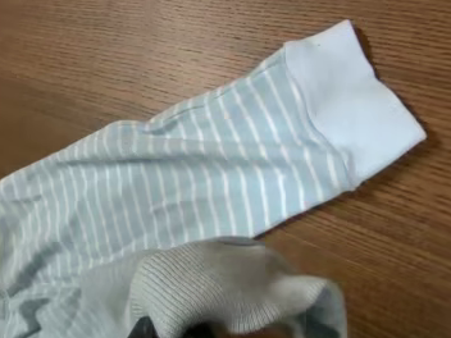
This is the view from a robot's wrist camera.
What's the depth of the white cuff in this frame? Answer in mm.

191

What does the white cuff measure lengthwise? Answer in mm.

72

